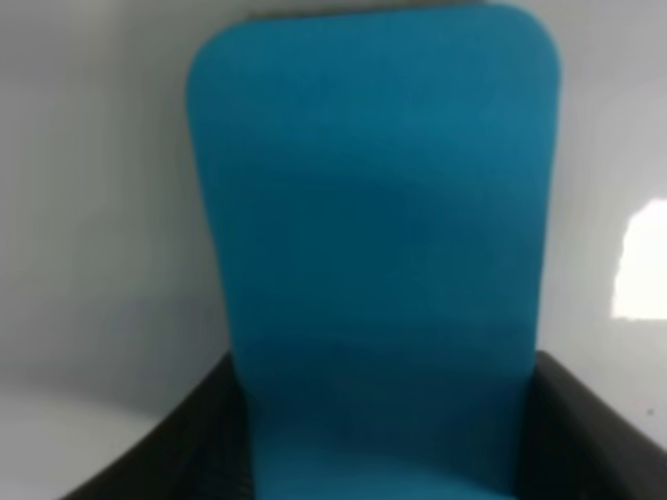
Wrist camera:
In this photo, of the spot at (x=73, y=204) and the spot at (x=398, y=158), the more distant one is the spot at (x=73, y=204).
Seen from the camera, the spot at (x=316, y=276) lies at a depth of 3.8 inches.
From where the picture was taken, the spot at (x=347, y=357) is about 4.0 inches away.
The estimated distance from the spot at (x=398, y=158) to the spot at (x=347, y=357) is 1.3 inches.
